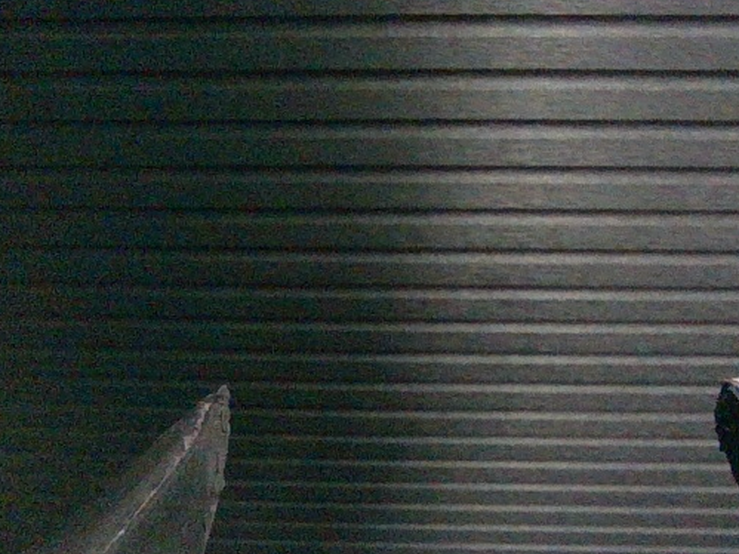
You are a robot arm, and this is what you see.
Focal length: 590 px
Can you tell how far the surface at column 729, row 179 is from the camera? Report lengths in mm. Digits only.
287

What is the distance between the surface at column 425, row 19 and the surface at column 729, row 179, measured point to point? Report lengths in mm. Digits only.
172

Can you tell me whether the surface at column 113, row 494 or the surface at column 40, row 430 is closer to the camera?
surface at column 113, row 494

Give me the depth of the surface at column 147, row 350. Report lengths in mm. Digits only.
374

